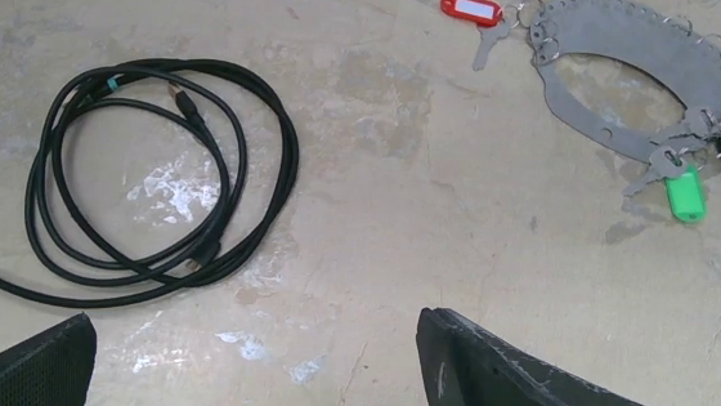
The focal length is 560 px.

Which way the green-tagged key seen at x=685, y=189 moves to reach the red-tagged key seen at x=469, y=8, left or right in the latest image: left.
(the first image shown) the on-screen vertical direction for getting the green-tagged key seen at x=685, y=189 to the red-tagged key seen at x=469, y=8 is up
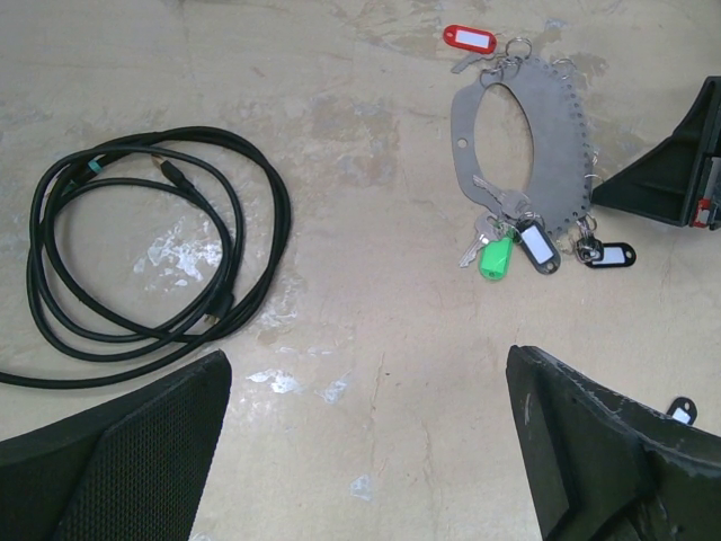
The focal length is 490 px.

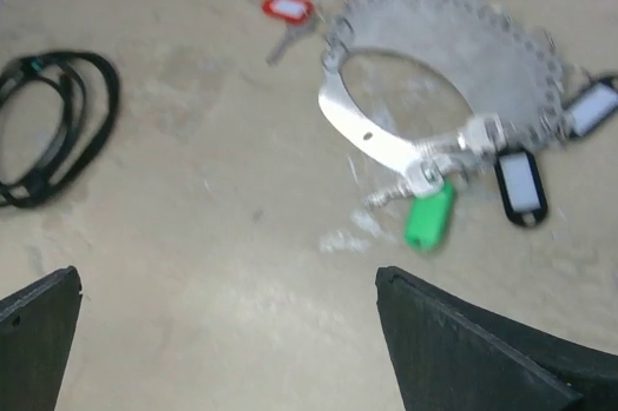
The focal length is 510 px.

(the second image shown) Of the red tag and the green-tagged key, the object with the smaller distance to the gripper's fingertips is the green-tagged key.
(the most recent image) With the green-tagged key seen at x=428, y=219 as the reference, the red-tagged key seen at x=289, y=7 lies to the left in the picture.
